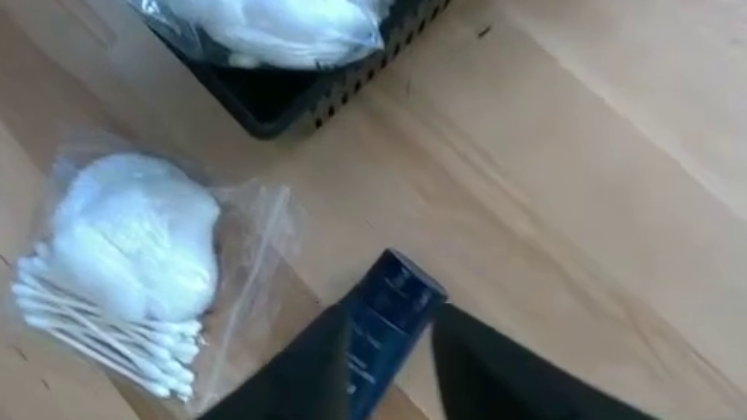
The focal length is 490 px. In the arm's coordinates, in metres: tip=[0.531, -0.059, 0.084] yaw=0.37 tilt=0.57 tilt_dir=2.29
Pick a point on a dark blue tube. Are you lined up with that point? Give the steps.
Dark blue tube: at (390, 300)
Spot straight below the gripper: (421, 322)
Gap right in the picture ≈ -0.010 m
Gap up in the picture ≈ 0.007 m
Picture right, in the arm's axes = (cos(yaw), sin(yaw)) = (cos(0.37), sin(0.37)) = (0.932, 0.362)
Picture up, in the arm's axes = (-sin(yaw), cos(yaw)) = (-0.362, 0.932)
Move = gap right * picture right + gap up * picture up = -0.010 * (0.932, 0.362) + 0.007 * (-0.362, 0.932) = (-0.012, 0.003) m
New position = tip + move = (0.531, -0.059) + (-0.012, 0.003) = (0.519, -0.056) m
Distance to move = sqrt((-0.012)^2 + 0.003^2) = 0.012 m
Lined up (within 0.02 m)? 0.012 < 0.02, so yes
